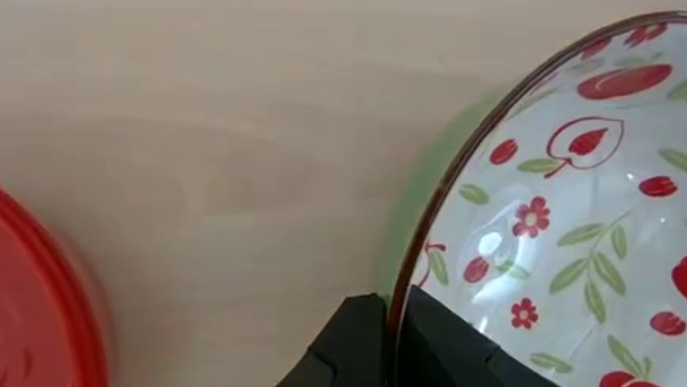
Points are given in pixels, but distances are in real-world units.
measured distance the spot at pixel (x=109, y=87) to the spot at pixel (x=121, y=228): 1.8 in
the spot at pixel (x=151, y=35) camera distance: 6.5 in
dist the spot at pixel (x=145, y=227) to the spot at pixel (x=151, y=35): 2.4 in
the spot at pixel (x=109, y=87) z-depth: 6.3 in
